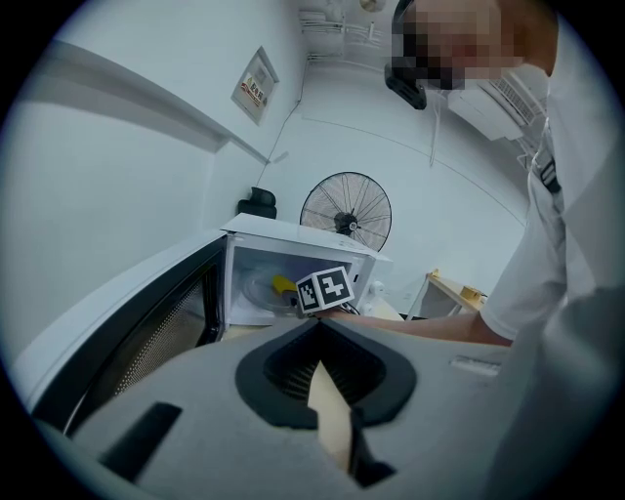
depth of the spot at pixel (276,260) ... 59.9 centimetres
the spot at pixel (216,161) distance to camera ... 90.9 centimetres
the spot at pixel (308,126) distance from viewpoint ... 142.6 centimetres
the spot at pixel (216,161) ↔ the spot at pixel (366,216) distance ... 124.4 centimetres
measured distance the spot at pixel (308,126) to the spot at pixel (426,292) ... 256.8 centimetres
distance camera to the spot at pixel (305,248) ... 31.8 centimetres
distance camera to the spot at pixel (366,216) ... 110.0 centimetres
